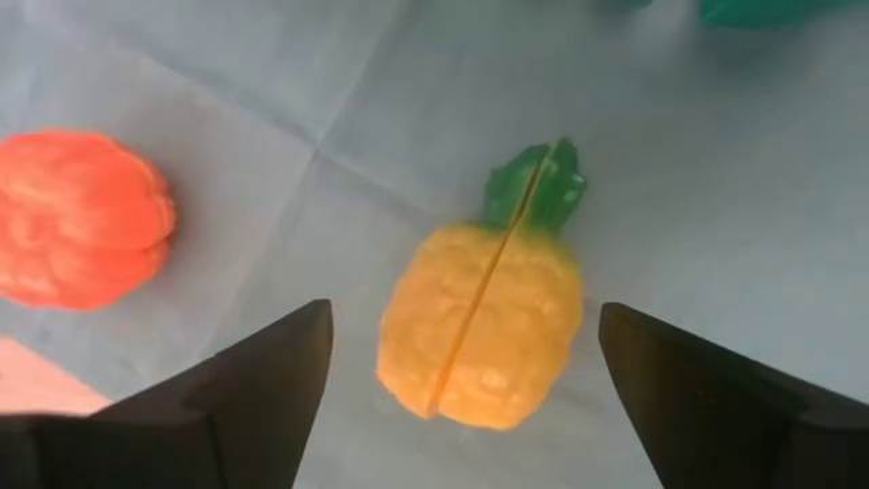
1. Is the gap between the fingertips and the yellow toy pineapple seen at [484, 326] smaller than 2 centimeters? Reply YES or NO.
YES
